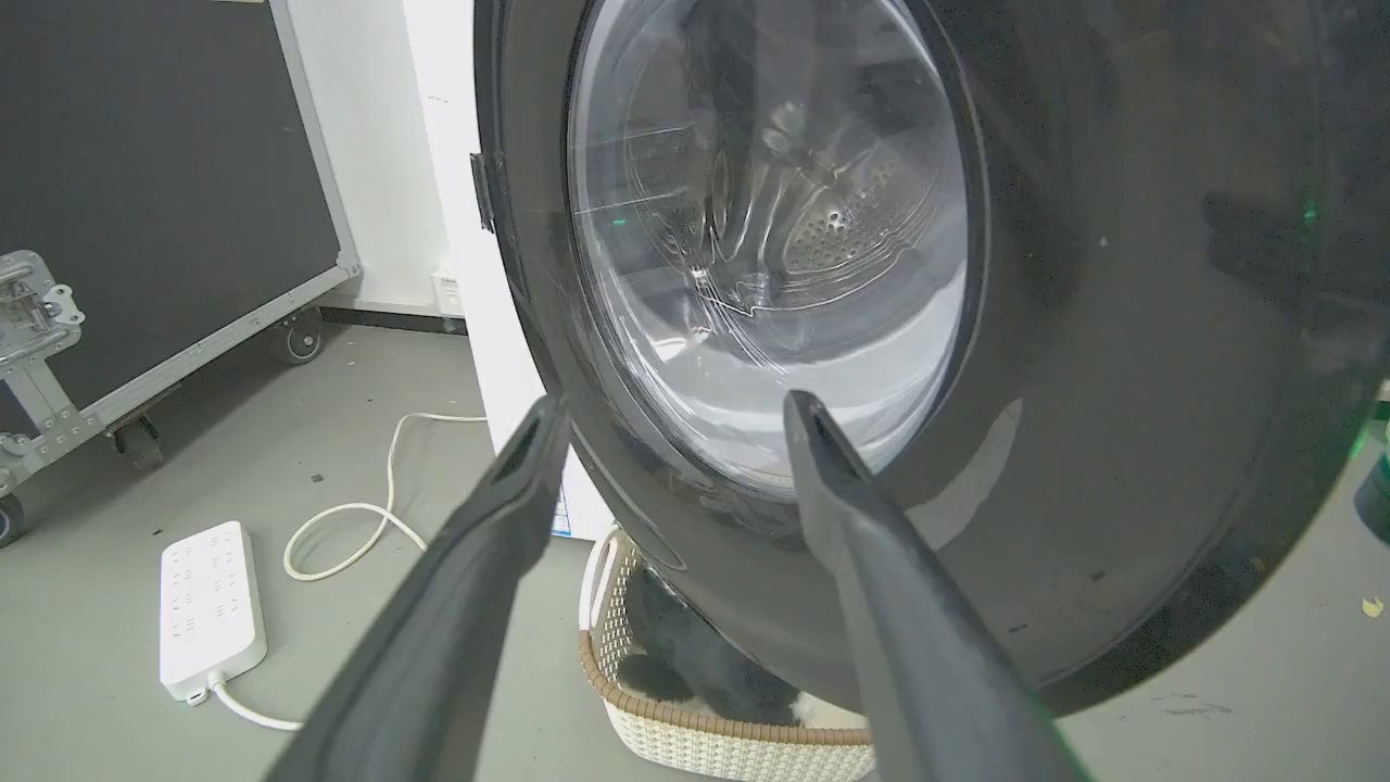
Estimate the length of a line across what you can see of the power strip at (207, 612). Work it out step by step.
Physical size ≈ 11.2 cm
Endpoints: (159, 621), (259, 604)
Apparent size = √((259 − 159)² + (621 − 604)²) = 101 px
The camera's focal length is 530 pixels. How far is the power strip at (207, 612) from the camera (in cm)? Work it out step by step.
Distance = focal length × physical size / apparent size = 530 × 11.2 / 101 = 58.8 cm
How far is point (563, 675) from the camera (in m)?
0.56
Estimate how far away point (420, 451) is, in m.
0.87
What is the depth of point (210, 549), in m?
0.67
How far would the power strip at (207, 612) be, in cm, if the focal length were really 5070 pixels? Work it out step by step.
Distance = focal length × physical size / apparent size = 5070 × 11.2 / 101 = 562.2 cm
